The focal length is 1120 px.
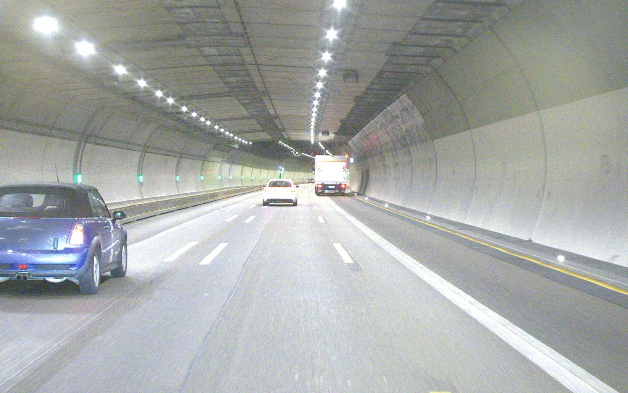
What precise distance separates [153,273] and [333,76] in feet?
83.4

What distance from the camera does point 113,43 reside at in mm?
30316

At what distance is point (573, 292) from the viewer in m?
15.0

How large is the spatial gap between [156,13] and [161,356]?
684 inches

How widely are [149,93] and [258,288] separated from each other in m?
33.3

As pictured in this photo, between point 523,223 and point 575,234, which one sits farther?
point 523,223

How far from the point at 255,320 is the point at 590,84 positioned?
11.5 metres

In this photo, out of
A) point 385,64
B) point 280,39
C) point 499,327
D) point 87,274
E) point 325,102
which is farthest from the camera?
point 325,102

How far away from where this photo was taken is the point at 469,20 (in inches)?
992

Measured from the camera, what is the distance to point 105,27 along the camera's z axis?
2735 centimetres

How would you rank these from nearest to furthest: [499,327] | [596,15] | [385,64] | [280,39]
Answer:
[499,327] → [596,15] → [280,39] → [385,64]

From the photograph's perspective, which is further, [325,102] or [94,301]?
[325,102]

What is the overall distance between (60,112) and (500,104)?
19.6 metres

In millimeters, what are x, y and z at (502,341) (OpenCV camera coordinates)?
(1792, 1387, 10536)

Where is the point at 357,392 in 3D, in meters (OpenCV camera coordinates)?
(0.33, 1.42, 8.00)

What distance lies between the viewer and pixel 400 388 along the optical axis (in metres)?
8.13

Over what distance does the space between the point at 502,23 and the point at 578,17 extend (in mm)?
5150

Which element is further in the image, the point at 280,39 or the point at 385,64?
the point at 385,64

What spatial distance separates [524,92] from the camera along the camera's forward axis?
26953mm

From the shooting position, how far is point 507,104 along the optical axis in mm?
29501

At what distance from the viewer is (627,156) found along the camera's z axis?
19.8 metres

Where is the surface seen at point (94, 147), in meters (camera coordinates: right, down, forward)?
(-10.26, -2.10, 52.76)

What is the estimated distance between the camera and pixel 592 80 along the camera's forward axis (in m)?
21.0
